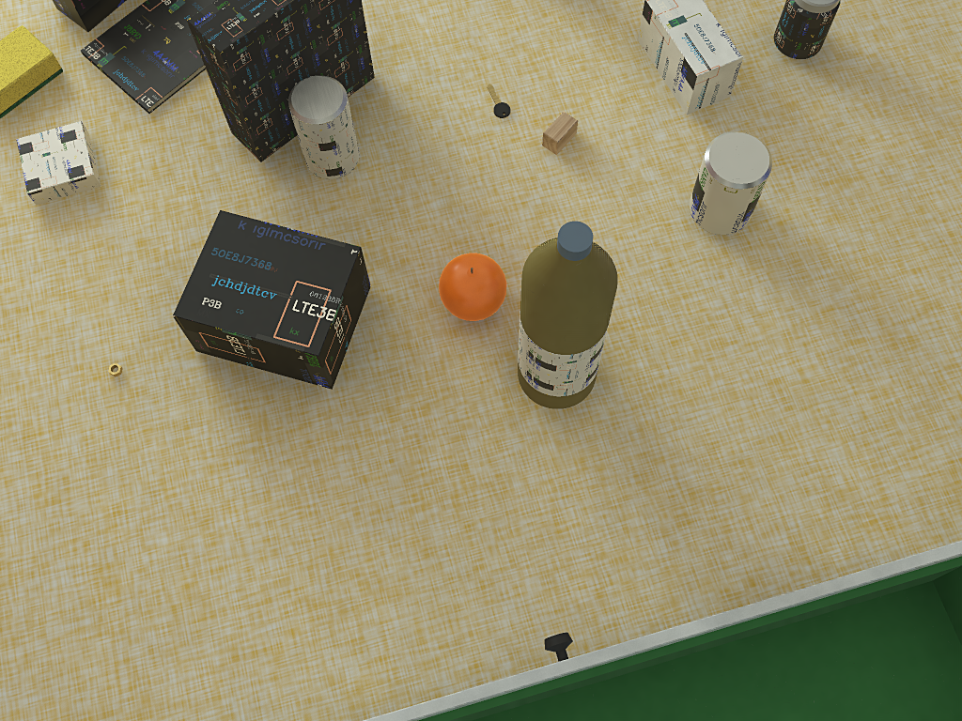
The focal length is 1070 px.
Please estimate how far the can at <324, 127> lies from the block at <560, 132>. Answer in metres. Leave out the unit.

0.28

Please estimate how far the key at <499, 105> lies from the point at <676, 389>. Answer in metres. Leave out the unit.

0.42

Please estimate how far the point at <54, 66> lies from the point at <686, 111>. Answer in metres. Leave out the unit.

0.79

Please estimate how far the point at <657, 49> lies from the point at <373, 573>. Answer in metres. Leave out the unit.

0.72

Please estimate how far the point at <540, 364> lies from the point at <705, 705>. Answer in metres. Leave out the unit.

0.37

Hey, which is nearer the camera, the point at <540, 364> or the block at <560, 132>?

point at <540, 364>

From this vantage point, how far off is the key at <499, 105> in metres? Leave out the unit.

1.33

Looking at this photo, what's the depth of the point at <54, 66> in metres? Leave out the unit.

1.34

